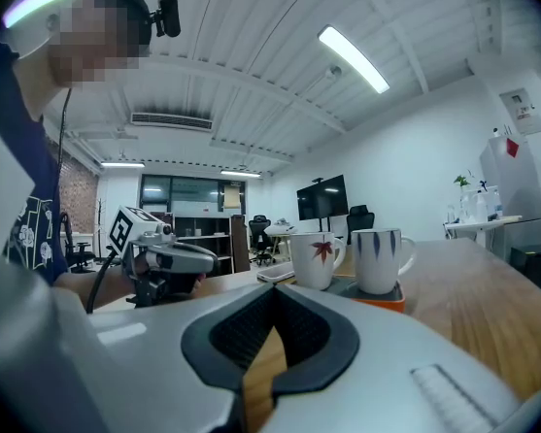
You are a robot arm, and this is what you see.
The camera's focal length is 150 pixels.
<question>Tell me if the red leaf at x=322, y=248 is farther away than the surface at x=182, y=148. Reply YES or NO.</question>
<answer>NO</answer>
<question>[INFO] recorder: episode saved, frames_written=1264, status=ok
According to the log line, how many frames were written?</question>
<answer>1264 frames</answer>
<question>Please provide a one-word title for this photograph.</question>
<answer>Workspace</answer>
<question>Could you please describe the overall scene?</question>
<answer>The photograph shows an indoor workspace with white walls, a white ceiling and bright strip lights, seen from just behind a gripper. Two decorated mugs stand on a wooden table, and a person stands at the left near a second gripper device. Office chairs, a dark screen and shelving are visible in the background.</answer>
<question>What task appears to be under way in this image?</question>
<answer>A person appears to be using hand-held grippers to handle items on a table.</answer>
